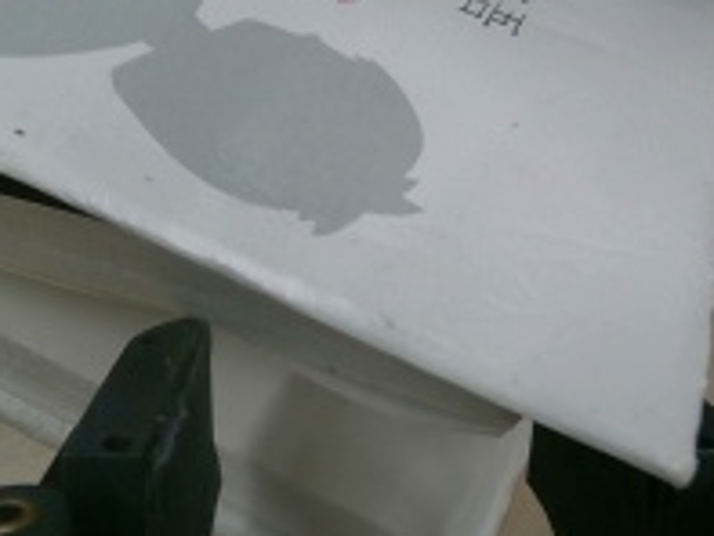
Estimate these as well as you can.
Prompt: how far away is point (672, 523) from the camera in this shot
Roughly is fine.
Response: 0.07 metres.

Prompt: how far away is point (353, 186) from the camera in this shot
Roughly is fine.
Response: 0.07 metres.

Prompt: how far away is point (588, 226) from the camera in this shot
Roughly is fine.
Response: 0.07 metres.

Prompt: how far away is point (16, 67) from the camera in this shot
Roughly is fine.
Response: 0.07 metres.

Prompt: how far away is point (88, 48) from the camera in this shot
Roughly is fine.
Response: 0.07 metres.

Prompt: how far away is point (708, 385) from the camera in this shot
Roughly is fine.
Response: 0.16 metres.

